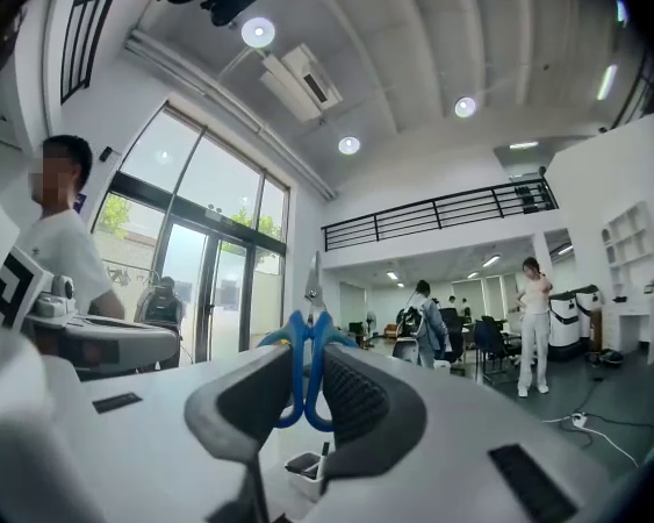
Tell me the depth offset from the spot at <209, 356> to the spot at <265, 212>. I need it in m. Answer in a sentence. The depth of the spot at <265, 212> exceeds that of the spot at <209, 356> by 1.69 m.
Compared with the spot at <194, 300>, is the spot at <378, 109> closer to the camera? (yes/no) no
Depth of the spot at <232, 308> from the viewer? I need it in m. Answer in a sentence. The spot at <232, 308> has a depth from the camera of 2.69 m.
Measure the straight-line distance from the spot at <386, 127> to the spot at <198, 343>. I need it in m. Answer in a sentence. The distance from the spot at <386, 127> to the spot at <198, 343> is 6.47 m.
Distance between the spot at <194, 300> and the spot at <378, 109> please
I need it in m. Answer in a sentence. The segment joining the spot at <194, 300> and the spot at <378, 109> has a length of 5.79 m.
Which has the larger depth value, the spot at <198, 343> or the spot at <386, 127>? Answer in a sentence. Between the spot at <198, 343> and the spot at <386, 127>, the one lying at greater depth is the spot at <386, 127>.
